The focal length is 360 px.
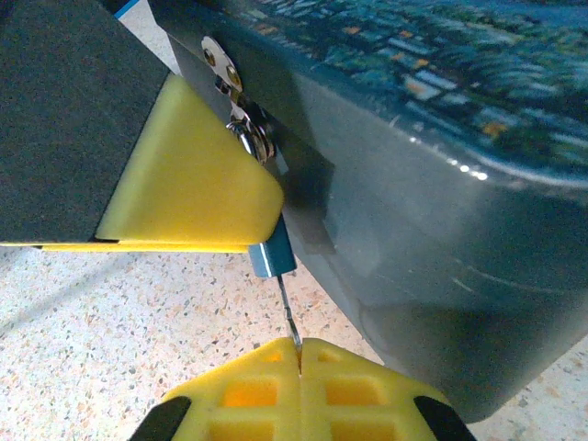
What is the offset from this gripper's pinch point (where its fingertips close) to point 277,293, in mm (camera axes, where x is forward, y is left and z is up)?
(75, 10, 2)

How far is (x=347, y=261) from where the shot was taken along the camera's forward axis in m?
0.10

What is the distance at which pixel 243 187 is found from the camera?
81mm

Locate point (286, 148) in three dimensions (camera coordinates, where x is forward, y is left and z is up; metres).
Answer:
(0.097, 0.002, 0.020)

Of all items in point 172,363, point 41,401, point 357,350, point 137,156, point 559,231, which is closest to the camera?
point 559,231

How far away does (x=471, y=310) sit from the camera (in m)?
0.06

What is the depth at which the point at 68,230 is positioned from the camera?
0.210ft

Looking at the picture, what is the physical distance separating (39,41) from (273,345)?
0.07 metres

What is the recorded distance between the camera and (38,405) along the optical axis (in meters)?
0.19

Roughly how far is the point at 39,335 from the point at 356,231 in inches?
9.18

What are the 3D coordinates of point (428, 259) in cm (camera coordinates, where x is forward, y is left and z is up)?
(6.5, -2.4, -0.6)

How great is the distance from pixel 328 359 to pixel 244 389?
2.0 centimetres

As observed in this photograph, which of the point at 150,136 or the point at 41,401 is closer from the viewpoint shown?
the point at 150,136

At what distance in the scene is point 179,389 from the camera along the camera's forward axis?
0.07 m

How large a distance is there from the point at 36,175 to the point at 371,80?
0.06 metres

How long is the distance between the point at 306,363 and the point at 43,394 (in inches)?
7.66

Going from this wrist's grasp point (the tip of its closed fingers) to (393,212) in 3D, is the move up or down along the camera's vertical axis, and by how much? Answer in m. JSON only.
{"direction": "up", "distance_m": 0.037}

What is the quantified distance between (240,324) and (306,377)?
0.10 meters

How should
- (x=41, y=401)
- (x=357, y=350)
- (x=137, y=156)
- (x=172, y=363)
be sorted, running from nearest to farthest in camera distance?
(x=137, y=156) < (x=357, y=350) < (x=172, y=363) < (x=41, y=401)

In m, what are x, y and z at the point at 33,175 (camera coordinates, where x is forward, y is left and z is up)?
(0.061, 0.045, 0.008)

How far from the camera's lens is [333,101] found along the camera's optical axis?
0.200 feet

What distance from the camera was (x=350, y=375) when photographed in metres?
0.07

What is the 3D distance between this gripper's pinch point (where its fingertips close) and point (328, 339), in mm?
56

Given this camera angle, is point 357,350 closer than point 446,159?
No

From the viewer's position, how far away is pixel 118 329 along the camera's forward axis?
7.79 inches

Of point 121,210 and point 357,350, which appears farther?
point 357,350

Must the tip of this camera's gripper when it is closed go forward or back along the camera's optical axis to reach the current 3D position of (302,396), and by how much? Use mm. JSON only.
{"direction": "back", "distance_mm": 29}
